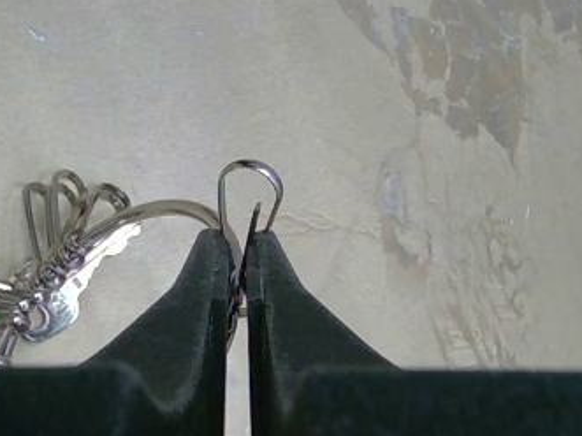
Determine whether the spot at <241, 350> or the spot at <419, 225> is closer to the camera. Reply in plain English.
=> Of the spot at <241, 350> and the spot at <419, 225>, the one in front from the camera's view is the spot at <241, 350>.
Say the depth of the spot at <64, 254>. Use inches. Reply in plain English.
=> The estimated depth of the spot at <64, 254> from the camera is 8.7in.
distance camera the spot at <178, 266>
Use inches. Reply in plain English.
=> From where the picture was taken, the spot at <178, 266> is about 9.5in away.
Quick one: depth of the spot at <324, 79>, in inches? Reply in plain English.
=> The spot at <324, 79> sits 10.9in from the camera.
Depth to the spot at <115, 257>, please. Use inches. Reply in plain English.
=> The camera sees the spot at <115, 257> at a depth of 9.1in.
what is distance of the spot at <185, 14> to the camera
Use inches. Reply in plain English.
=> The distance from the camera to the spot at <185, 14> is 9.7in.
